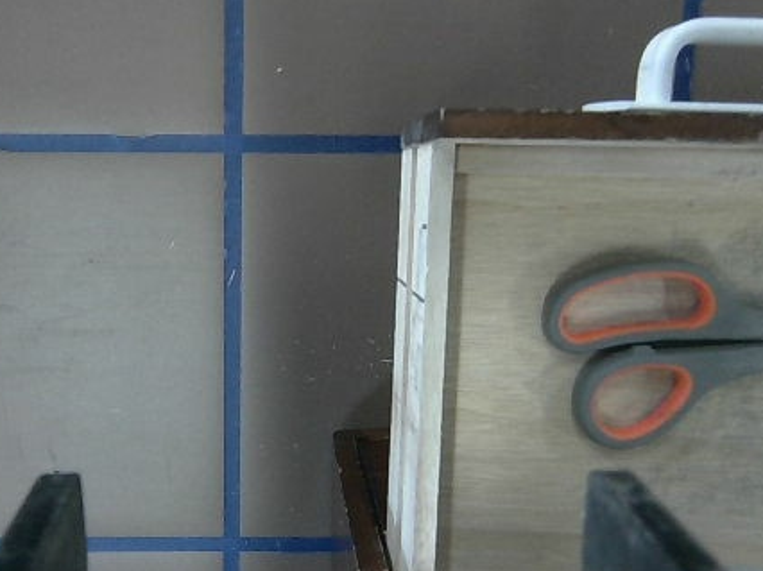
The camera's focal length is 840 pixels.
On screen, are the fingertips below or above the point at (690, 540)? above
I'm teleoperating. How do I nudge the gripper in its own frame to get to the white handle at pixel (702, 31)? 13.7 cm right, 9.5 cm up and 16.4 cm forward
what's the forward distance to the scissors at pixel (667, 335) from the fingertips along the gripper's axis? 18.6 cm
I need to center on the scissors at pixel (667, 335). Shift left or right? right
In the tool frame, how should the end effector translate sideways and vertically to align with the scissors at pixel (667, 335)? 14.5 cm right and 2.4 cm down
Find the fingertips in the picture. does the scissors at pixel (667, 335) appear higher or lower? higher
